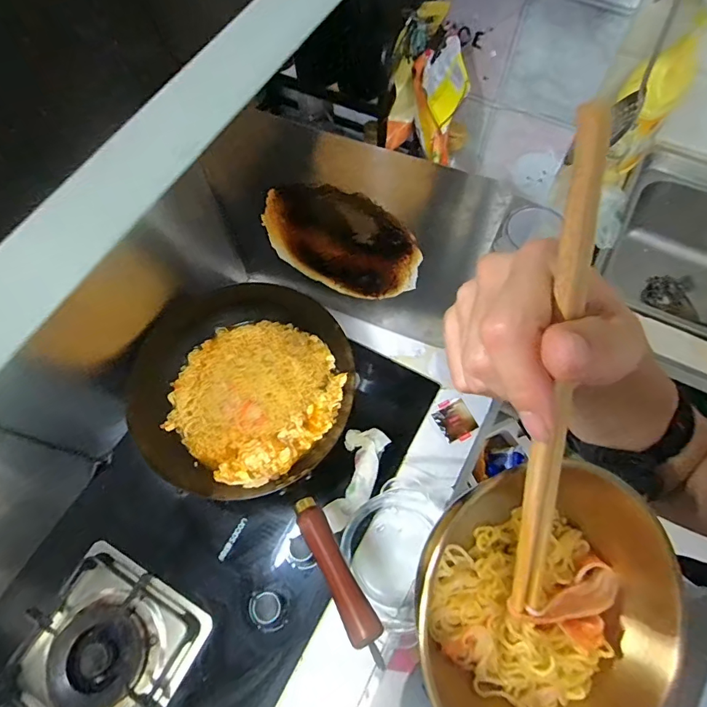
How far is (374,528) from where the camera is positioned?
688 mm

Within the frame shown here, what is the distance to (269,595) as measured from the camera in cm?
63.3

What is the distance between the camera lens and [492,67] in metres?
0.605

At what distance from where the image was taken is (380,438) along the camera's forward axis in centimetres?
73.2

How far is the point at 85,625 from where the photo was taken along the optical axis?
62.9 centimetres

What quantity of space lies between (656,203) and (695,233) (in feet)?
0.403

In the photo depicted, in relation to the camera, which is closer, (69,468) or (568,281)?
(568,281)

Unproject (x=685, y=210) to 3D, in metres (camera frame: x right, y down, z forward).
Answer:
(0.765, -0.330, 1.045)

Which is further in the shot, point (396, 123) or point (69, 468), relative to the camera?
point (69, 468)

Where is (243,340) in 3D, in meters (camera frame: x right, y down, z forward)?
(-0.177, -0.021, 0.729)

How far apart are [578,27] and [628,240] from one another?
0.722 metres

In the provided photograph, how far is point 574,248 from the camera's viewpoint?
16.1 centimetres

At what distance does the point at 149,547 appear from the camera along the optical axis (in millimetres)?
700

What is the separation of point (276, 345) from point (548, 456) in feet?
1.902

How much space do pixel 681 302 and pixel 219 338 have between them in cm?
107.7

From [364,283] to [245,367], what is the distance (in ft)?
0.757

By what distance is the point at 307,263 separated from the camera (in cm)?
74.2

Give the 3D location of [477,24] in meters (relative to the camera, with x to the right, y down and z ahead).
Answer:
(0.156, -0.414, 0.571)

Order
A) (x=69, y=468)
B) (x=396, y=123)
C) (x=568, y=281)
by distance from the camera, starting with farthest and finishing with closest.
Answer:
(x=69, y=468)
(x=396, y=123)
(x=568, y=281)

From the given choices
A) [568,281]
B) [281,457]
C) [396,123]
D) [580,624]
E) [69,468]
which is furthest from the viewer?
[69,468]

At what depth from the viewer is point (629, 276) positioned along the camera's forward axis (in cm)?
108.7

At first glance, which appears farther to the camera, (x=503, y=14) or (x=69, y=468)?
(x=69, y=468)

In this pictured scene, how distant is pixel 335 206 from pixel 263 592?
1.769 ft
